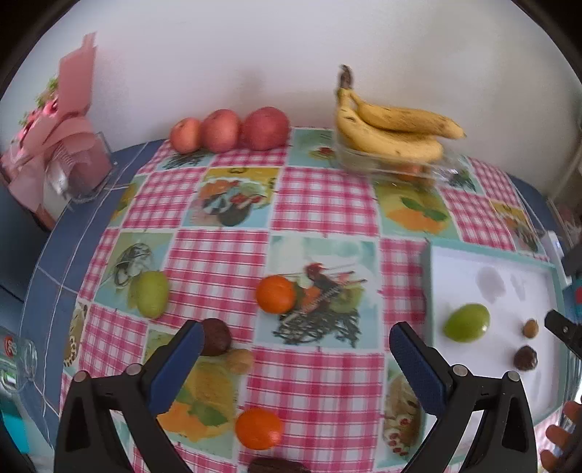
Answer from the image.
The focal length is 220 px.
Operator: Turn this picture through a full turn: is the small green fruit located at <467, 324> then on the left or right of it?
[A] right
[B] left
Robot: A
Operator: Once the photo is flipped left to right, which side of the frame holds the white tray located at <453, 266>, left or right?
[A] left
[B] right
Robot: A
Operator: Suppose the picture is spun 180°: on which side of the small green fruit located at <467, 324> does the tangerine located at <275, 294> land, right or left?
[A] left
[B] right
Robot: B
